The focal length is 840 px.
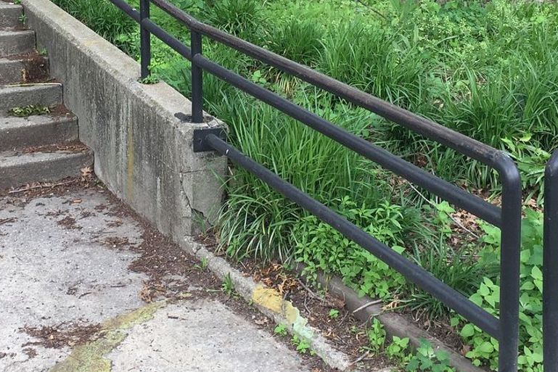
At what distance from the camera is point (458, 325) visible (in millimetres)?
3290

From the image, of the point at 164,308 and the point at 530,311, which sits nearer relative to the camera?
the point at 530,311

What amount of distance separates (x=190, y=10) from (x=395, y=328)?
11.2 ft

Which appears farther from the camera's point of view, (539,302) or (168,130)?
(168,130)

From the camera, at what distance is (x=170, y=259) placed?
4.40m

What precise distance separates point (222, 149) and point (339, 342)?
3.99 ft

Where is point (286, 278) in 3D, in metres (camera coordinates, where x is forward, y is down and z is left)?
(3.86, 0.42, -0.03)

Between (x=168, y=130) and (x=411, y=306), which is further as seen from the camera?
(x=168, y=130)

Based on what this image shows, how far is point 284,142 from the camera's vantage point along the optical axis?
4.08 meters

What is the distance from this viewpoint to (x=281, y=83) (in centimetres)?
514

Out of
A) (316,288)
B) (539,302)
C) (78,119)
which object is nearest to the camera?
(539,302)

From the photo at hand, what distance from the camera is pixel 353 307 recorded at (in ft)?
11.8

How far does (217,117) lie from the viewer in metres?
4.59

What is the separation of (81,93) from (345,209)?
2.56 metres

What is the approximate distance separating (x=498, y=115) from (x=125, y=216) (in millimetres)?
2211

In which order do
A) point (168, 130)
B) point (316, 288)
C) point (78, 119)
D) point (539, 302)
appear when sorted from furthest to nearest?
point (78, 119), point (168, 130), point (316, 288), point (539, 302)

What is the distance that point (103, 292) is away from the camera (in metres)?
4.05

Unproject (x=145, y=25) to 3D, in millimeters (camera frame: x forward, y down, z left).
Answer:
(4840, -942, 783)

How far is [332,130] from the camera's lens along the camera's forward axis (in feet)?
10.8

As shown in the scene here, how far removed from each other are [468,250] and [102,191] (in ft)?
8.62

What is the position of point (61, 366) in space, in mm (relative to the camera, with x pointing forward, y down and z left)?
(3365, 732, 881)

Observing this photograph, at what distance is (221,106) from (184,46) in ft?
1.30

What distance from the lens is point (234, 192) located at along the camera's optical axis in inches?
168
